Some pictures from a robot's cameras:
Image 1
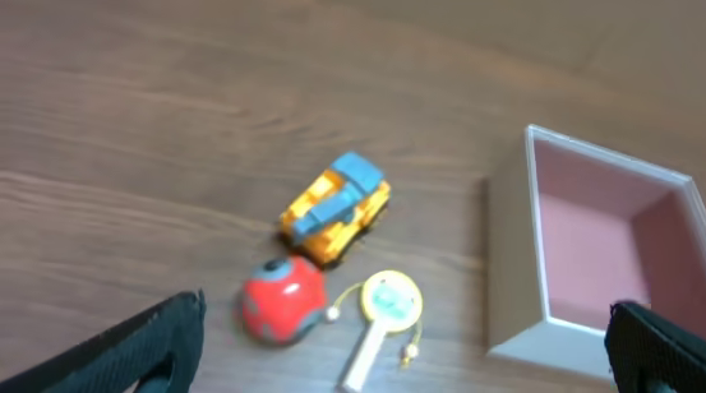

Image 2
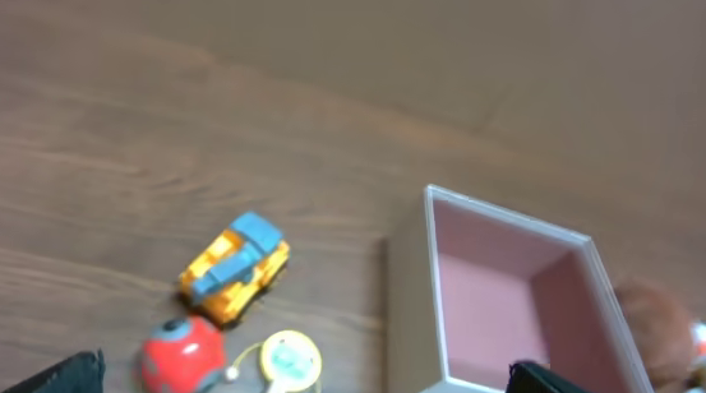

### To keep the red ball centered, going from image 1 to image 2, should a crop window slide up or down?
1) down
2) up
1) down

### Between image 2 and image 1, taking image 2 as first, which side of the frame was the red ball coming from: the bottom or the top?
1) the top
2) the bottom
2) the bottom

